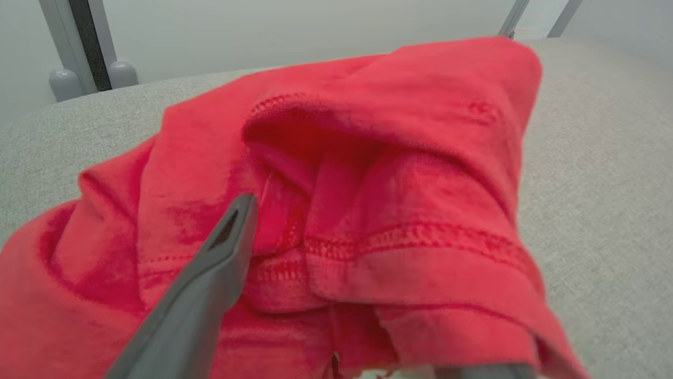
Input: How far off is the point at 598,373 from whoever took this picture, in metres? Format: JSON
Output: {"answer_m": 0.179}
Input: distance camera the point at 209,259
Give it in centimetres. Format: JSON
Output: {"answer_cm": 7.8}
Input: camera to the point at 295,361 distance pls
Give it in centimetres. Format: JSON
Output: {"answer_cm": 11.2}
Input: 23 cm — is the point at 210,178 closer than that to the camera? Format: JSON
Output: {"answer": true}
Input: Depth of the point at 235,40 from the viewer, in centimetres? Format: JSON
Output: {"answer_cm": 59.4}
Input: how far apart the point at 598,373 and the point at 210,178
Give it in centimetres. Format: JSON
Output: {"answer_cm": 22.1}
